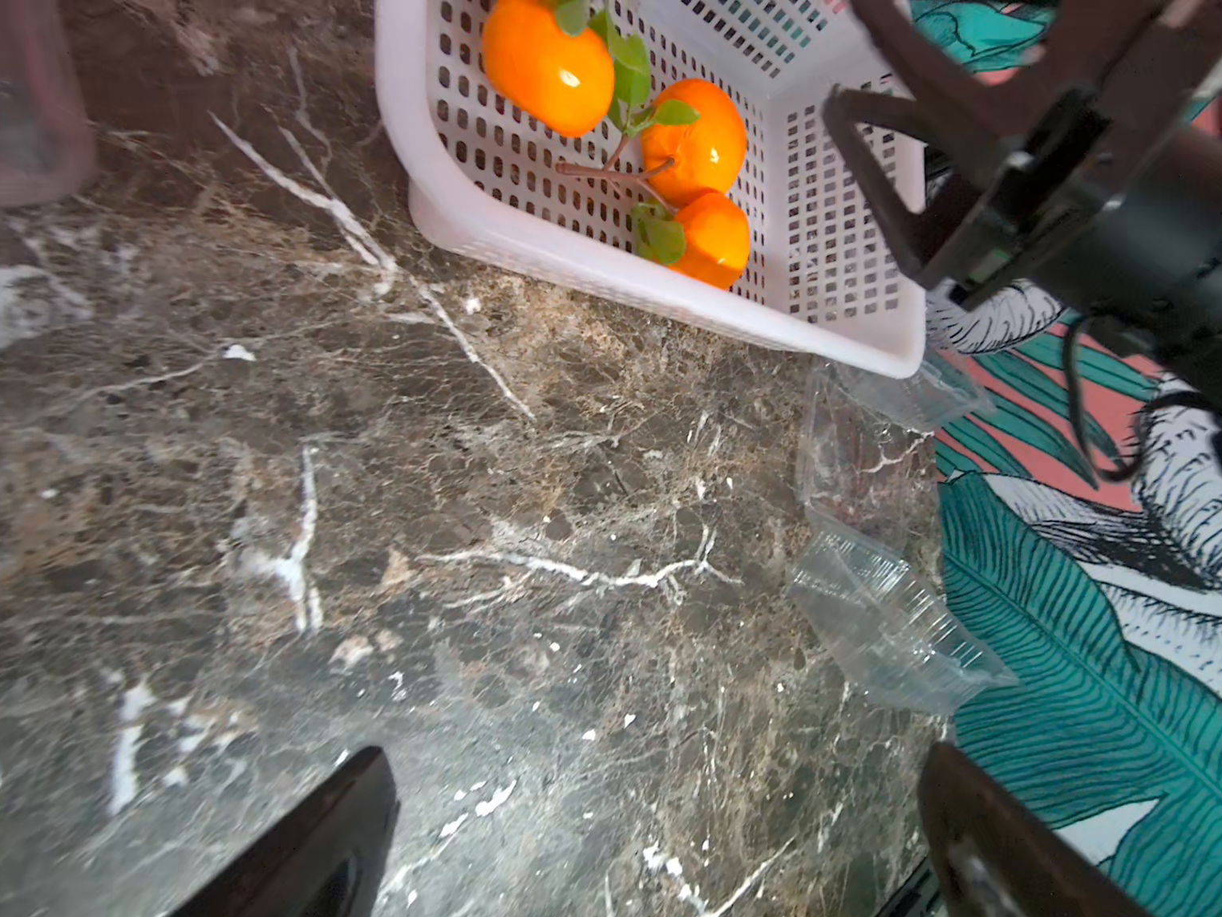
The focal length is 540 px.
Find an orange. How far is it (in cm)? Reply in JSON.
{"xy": [705, 145], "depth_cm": 30.5}
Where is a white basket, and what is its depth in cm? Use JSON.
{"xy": [823, 295], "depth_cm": 40.9}
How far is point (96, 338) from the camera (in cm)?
18.6
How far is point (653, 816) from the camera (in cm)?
33.2
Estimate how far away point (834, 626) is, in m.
0.46
